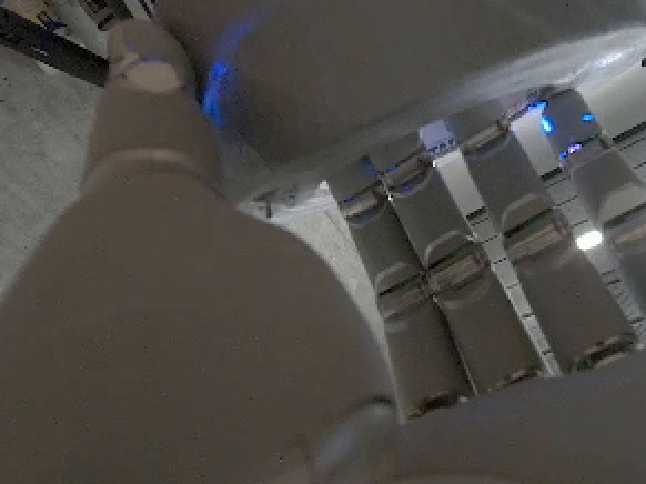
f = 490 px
distance from the spot at pixel (x=5, y=254) to the spot at pixel (x=618, y=109), in inches? Number only.
92.7
Estimate the camera's range to the spot at pixel (x=5, y=138). (Unit: inches) Number only.
44.5
Is it the spot at pixel (x=32, y=32) or the spot at pixel (x=21, y=251) that's farther from the camera?
spot at pixel (x=21, y=251)
